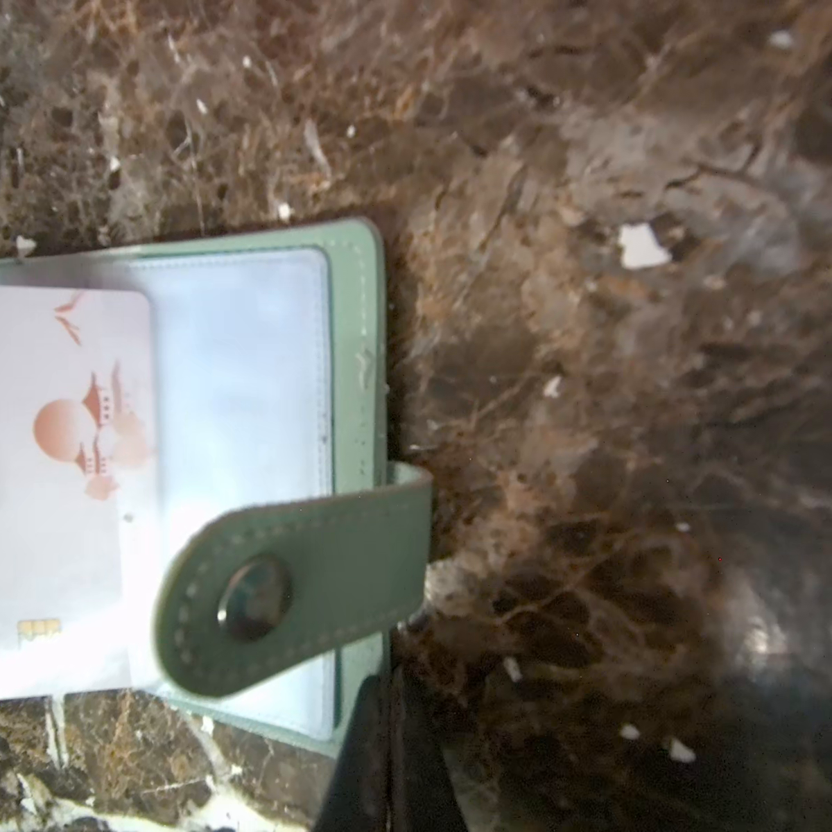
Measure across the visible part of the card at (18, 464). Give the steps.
True size ≈ 8.8 cm
Opposite edges: (1, 285), (40, 695)
Apparent size = √((40 - 1)² + (695 - 285)²) = 412 px
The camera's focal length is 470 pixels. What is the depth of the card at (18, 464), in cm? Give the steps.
Distance = focal length × true size / apparent size = 470 × 8.8 / 412 = 10.0 cm
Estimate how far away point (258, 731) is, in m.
0.109
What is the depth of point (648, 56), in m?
0.071
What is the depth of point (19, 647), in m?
0.108
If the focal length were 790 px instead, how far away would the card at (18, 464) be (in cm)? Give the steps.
Distance = focal length × true size / apparent size = 790 × 8.8 / 412 = 16.9 cm
